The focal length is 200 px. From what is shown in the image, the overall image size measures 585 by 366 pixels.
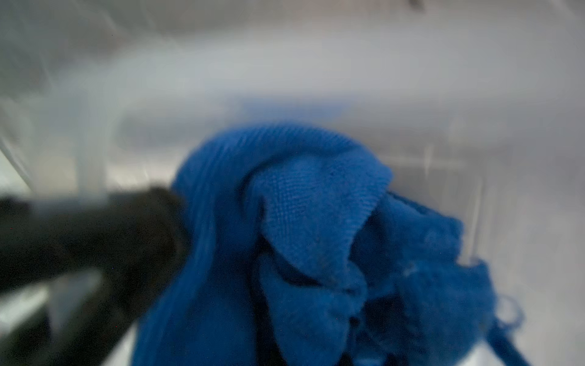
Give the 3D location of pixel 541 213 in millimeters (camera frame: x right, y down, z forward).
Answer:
(93, 13, 79)

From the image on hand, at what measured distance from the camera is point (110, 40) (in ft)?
0.340

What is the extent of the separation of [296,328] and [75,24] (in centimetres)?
17.1

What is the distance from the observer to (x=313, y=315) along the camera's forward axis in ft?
0.210

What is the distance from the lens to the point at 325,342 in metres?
0.062

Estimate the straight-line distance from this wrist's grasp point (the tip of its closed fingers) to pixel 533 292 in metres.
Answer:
0.097

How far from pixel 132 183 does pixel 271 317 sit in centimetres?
10.7

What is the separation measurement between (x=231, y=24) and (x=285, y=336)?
0.115 metres

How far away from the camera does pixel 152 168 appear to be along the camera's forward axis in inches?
4.39

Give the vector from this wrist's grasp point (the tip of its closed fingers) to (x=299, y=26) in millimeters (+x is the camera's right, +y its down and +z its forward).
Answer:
(-2, -109, -11)

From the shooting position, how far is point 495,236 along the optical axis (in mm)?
84

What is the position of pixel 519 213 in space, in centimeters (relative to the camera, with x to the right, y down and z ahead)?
(8.6, 1.3, 8.1)

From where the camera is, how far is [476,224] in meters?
0.085

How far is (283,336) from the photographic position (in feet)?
0.214

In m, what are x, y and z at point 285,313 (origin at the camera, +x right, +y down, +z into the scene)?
(-0.005, 0.040, 0.065)

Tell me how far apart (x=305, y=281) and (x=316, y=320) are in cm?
1.1

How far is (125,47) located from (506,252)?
19.6 cm

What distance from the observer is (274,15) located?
86 mm

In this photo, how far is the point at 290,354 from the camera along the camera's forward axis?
61 millimetres
